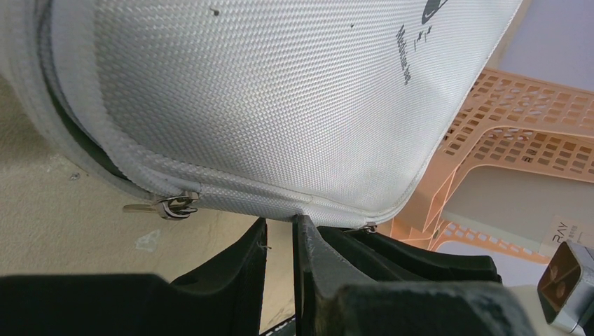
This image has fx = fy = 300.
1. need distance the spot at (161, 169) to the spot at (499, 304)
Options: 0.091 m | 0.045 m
0.091 m
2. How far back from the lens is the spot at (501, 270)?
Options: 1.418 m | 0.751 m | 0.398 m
0.751 m
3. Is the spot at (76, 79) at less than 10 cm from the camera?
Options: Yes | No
Yes
